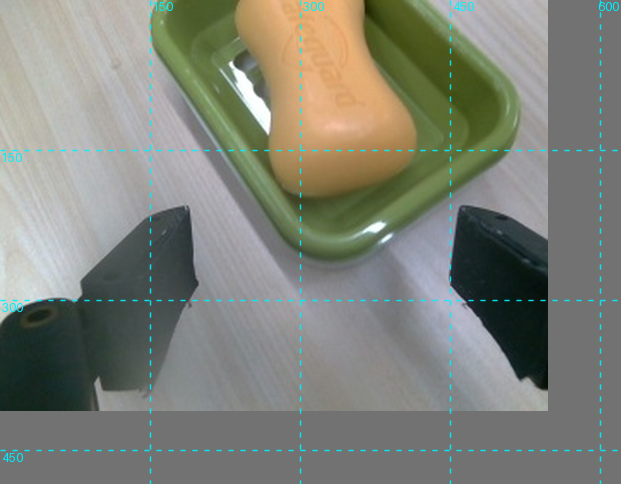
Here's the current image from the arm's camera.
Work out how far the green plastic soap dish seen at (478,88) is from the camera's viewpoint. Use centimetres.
12.8cm
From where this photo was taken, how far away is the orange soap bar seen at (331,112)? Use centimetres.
11.8cm
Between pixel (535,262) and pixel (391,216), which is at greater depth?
pixel (391,216)
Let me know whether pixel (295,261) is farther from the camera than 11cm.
yes
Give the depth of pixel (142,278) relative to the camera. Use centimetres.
6.9cm
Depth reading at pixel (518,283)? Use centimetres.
7.2cm
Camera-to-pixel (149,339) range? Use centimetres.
7.3cm
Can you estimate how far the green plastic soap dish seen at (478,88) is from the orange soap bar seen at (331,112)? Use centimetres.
5.6cm
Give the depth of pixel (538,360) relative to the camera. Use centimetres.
6.7cm
